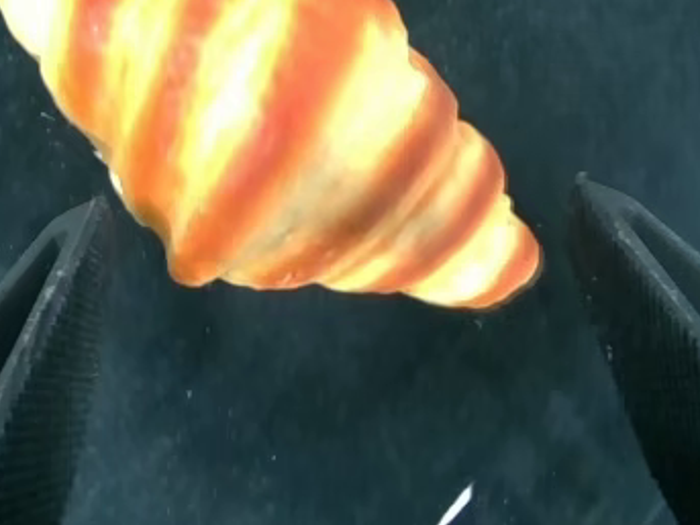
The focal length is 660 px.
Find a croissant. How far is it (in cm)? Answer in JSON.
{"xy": [268, 123], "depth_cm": 13.0}
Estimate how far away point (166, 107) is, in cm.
13.2
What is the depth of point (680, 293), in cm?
9.2
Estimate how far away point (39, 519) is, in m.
0.086
